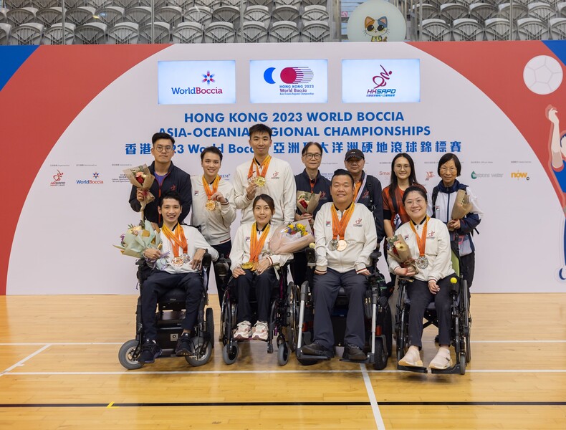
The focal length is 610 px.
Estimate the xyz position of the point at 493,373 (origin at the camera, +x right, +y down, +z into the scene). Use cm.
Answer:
(135, 101, 390)

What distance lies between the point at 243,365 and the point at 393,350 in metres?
1.13

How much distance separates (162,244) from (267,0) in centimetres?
461

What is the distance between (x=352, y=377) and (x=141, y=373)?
54.0 inches

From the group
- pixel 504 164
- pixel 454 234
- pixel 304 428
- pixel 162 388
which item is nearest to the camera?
pixel 304 428

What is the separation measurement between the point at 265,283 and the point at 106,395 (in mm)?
1203

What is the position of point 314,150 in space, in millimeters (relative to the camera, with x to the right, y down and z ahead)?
(235, -483, 4609)

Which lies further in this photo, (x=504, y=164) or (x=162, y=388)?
(x=504, y=164)

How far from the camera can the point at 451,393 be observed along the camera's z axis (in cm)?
353

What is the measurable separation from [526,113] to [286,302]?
4138 millimetres

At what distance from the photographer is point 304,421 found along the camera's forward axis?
313cm

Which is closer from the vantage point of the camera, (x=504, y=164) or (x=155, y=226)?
(x=155, y=226)

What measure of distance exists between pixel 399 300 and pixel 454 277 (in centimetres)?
38

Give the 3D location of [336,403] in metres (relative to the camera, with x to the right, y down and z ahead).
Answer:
(0.29, 1.04, 3.37)

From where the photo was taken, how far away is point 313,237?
14.1ft

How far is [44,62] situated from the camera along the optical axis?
22.8 ft

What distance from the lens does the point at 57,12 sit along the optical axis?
289 inches

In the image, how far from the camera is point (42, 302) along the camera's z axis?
21.6 ft

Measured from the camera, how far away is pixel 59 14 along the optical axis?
7.30 meters

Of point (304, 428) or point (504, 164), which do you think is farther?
point (504, 164)

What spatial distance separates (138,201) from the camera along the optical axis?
448 cm

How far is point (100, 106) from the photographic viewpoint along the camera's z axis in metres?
6.92

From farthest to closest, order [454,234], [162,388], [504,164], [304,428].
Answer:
[504,164], [454,234], [162,388], [304,428]
